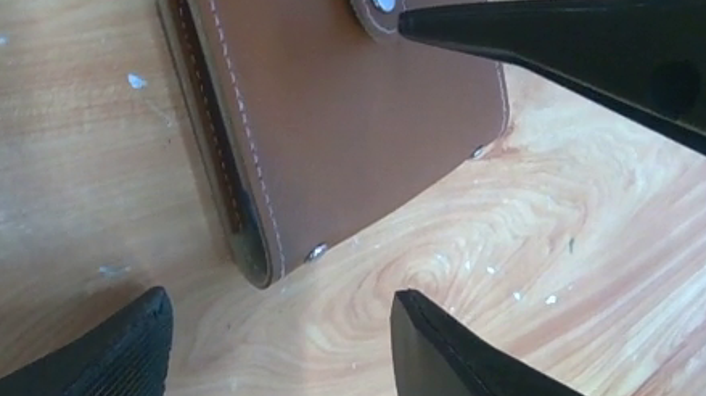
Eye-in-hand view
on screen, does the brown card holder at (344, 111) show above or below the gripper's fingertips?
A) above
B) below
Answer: A
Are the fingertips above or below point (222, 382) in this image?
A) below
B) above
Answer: B
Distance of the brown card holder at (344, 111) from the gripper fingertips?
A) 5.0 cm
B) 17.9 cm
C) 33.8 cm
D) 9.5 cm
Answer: A
